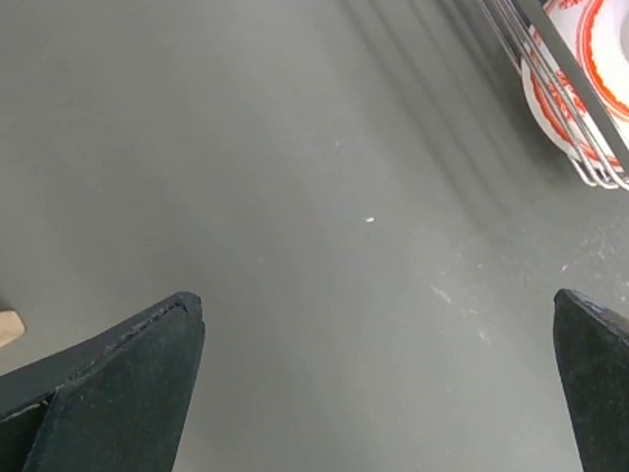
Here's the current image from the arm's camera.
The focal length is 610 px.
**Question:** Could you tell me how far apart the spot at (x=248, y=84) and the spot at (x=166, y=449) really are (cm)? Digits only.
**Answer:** 27.2

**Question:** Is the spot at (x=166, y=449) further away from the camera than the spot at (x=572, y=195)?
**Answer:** no

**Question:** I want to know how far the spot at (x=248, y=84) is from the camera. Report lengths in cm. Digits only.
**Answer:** 36.5

